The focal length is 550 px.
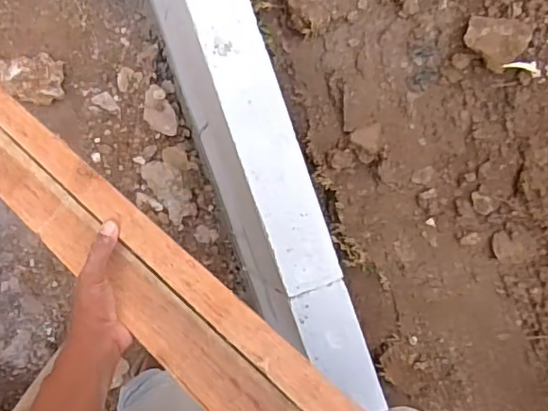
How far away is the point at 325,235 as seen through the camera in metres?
0.91

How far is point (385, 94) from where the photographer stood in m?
1.18

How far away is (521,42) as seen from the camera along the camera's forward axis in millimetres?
1026

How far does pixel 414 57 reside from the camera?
1.14 meters

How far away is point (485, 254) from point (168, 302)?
855 mm

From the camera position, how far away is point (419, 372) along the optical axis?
134.9 cm

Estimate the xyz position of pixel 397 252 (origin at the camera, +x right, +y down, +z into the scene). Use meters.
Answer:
(0.264, 0.105, 1.293)

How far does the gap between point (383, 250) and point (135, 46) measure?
2.437ft

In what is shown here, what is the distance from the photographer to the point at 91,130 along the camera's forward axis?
1214 mm

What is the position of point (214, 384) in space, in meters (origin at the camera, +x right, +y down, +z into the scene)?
(-0.059, 0.165, 0.509)

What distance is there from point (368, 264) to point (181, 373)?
0.87m

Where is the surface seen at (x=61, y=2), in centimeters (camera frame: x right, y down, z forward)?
(-49.0, -46.5, 119.8)

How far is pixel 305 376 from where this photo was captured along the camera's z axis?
488 mm

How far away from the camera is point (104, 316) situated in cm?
51.2

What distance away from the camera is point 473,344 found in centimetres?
131.9

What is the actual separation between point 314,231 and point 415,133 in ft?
1.30
